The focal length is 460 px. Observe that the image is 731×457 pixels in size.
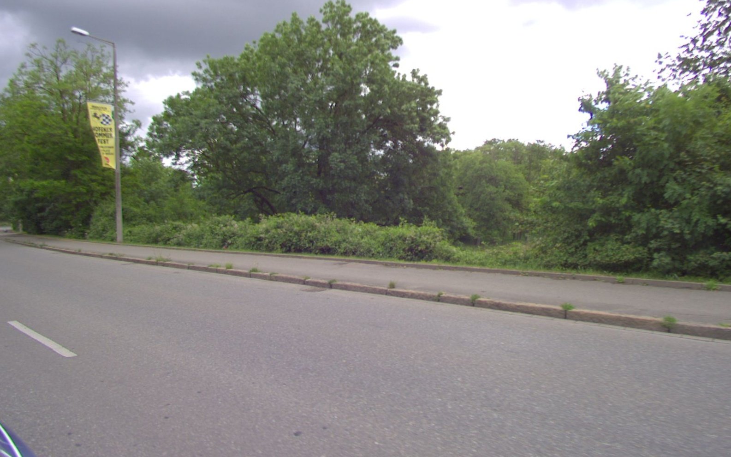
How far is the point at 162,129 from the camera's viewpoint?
117 ft

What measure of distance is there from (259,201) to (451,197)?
54.7 feet

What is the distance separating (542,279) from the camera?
8540 millimetres

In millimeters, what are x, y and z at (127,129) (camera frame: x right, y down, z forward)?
(-20127, -8179, 39331)

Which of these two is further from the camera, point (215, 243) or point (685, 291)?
point (215, 243)

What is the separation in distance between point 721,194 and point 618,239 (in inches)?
76.9

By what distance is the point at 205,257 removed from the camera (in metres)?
15.7

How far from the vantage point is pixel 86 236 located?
35.2 meters

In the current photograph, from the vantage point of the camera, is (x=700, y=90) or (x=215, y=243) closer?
(x=700, y=90)

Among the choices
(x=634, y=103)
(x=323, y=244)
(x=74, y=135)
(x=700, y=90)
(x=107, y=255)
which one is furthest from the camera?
(x=74, y=135)

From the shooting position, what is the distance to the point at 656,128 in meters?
9.51

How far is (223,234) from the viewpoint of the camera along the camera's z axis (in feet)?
64.4

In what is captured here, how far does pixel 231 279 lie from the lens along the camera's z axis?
1102 cm

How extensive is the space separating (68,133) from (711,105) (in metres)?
36.0

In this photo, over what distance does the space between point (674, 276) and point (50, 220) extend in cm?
4459

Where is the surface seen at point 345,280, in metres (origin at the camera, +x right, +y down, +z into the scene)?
(-0.40, 1.04, 9.50)

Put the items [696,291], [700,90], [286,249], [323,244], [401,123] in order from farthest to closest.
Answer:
1. [401,123]
2. [286,249]
3. [323,244]
4. [700,90]
5. [696,291]

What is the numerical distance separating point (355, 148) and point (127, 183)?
67.1 feet

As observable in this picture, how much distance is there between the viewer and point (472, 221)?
111ft

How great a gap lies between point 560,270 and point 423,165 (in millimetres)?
21459

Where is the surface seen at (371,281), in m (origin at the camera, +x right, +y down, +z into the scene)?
(0.12, 1.02, 9.15)

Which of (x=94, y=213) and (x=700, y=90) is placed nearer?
(x=700, y=90)

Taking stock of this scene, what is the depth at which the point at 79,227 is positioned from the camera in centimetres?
3560
